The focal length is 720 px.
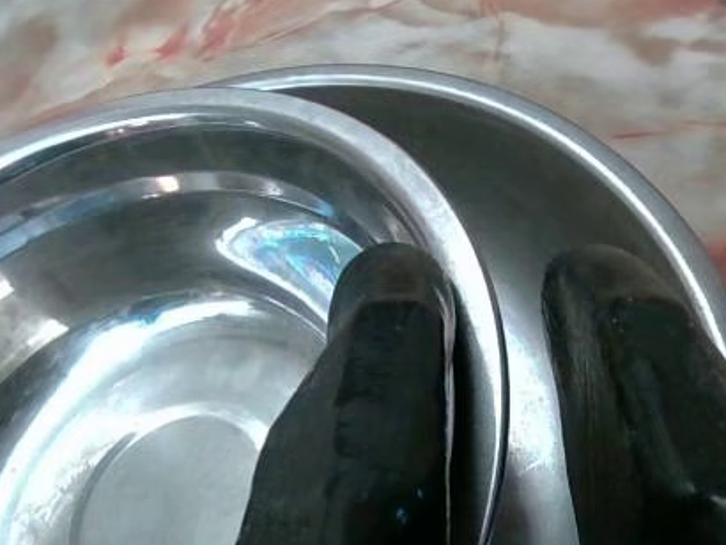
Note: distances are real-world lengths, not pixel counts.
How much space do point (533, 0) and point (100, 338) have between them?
165mm

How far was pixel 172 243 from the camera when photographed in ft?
0.512

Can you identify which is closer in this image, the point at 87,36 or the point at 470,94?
the point at 470,94

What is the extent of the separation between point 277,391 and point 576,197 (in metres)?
0.072

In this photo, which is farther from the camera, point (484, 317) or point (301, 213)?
point (301, 213)

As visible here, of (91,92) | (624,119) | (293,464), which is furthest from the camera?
(91,92)

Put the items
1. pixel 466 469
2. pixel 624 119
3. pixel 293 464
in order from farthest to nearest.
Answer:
pixel 624 119
pixel 466 469
pixel 293 464

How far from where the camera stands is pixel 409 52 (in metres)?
0.229

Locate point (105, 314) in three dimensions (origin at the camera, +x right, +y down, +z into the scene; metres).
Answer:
(-0.057, 0.009, 0.162)

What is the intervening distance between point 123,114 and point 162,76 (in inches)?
5.14

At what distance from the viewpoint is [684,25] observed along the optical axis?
0.650ft

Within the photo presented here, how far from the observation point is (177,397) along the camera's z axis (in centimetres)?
15.3

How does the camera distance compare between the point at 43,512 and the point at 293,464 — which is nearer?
the point at 293,464

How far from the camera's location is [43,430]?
15.7 cm

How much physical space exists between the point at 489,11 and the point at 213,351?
146 mm

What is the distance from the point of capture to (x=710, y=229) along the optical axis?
15.4 centimetres

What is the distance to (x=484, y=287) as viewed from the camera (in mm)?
98

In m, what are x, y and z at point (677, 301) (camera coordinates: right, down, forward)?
(0.034, 0.003, 0.074)

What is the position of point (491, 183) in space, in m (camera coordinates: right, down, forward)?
(0.028, -0.020, 0.154)

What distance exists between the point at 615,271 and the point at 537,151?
0.236 ft

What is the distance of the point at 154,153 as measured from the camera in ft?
0.483

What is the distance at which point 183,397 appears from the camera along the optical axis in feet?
0.502

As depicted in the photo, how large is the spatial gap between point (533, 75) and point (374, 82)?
0.200ft
